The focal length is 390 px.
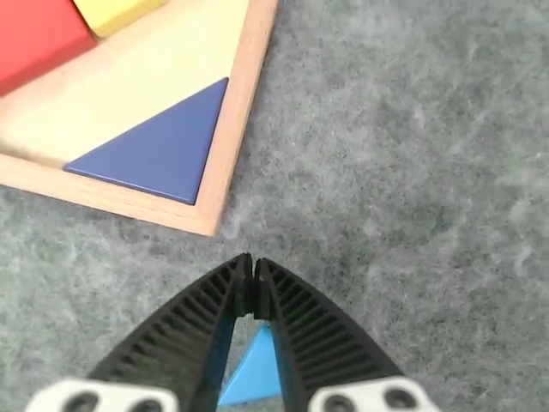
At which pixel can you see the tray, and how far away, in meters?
(224, 162), 0.142 meters

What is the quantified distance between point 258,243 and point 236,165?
0.105 feet

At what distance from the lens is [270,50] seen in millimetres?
153

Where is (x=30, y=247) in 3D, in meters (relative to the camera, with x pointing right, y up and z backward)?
(-0.090, -0.017, -0.147)

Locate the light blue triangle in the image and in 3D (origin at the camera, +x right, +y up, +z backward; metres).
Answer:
(254,378), at (-0.006, -0.066, -0.147)

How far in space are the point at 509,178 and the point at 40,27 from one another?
0.612 ft

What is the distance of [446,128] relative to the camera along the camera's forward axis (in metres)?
0.157

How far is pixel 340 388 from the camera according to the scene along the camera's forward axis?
0.076 metres

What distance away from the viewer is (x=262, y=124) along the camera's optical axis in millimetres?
154

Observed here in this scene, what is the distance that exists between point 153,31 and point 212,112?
0.040m

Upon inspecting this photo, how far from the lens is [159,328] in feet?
0.307

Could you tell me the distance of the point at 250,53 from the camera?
0.468 ft

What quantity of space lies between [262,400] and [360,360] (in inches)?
3.19

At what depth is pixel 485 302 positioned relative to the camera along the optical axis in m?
0.158

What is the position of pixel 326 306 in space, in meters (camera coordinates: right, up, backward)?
(0.015, -0.028, -0.104)

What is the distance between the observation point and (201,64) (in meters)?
0.150
